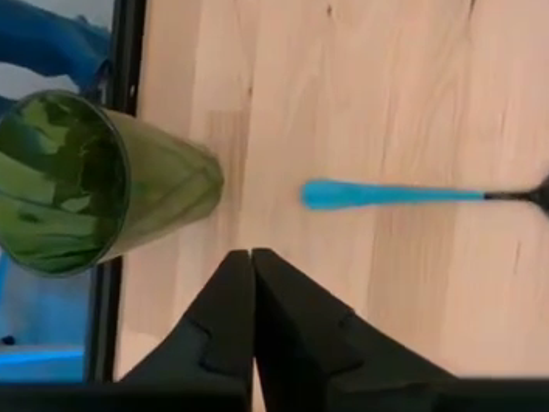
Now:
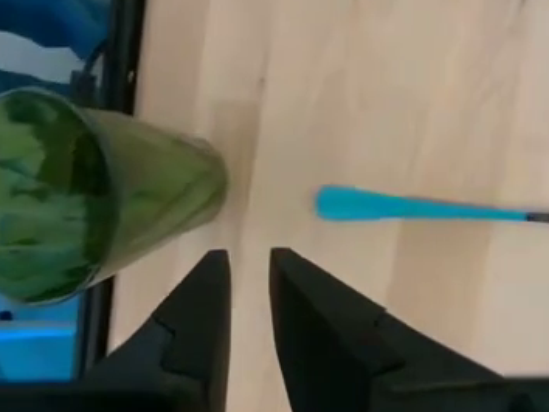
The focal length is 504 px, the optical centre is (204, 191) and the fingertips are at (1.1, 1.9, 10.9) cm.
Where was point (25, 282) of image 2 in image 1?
[51, 259]
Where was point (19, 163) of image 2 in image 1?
[42, 162]
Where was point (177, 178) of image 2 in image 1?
[177, 172]
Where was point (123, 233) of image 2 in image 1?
[131, 214]
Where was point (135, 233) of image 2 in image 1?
[141, 214]
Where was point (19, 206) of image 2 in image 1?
[42, 197]
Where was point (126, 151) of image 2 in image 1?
[134, 143]
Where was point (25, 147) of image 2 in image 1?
[48, 147]
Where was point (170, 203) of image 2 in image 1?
[171, 191]
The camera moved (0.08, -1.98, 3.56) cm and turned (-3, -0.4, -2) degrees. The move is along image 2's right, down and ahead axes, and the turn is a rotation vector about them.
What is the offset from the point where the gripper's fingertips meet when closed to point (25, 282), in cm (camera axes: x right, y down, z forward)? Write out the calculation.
Same point in image 1: (51, 259)
Lens distortion: small
Without the rotation = (51, 259) rotated by (3, 0.4, 2) degrees = (54, 227)
Shift in y = 227 - 282 = -55 px
Pixels from centre = 227 - 191 = 36 px
Depth = (focal length · move down - pixels from centre · move ahead) / shift = (504 · (-1.98) - 36 · 3.56) / (-55) = (-997.92 - 128.16) / (-55) = -1126.08 / (-55) = 20.5 cm
Right of the camera = (x - centre x) · depth / focal length = (25 - 204) · 20.5 / 504 = -7.3 cm
Down from the camera = (y - centre y) · depth / focal length = (282 - 191) · 20.5 / 504 = 3.7 cm
Offset = (right, down, depth) - fingertips = (-7.3, 3.7, 20.5) - (1.1, 1.9, 10.9) = (-8.4, 1.8, 9.6) cm
Would closing now pinch that exact spot? no
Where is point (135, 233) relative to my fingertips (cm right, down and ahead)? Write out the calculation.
Same point in image 1: (141, 214)
Lens distortion: small
Without the rotation = (141, 214) rotated by (3, 0.4, 2) degrees = (144, 185)
Shift in y = 185 - 233 = -48 px
Pixels from centre = 185 - 191 = -6 px
Depth = (focal length · move down - pixels from centre · move ahead) / shift = (504 · (-1.98) - (-6) · 3.56) / (-48) = (-997.92 - (-21.36)) / (-48) = -976.56 / (-48) = 20.3 cm
Right of the camera = (x - centre x) · depth / focal length = (135 - 204) · 20.3 / 504 = -2.8 cm
Down from the camera = (y - centre y) · depth / focal length = (233 - 191) · 20.3 / 504 = 1.7 cm
Offset = (right, down, depth) - fingertips = (-2.8, 1.7, 20.3) - (1.1, 1.9, 10.9) = (-3.9, -0.2, 9.4) cm
Would closing now pinch that exact spot? no
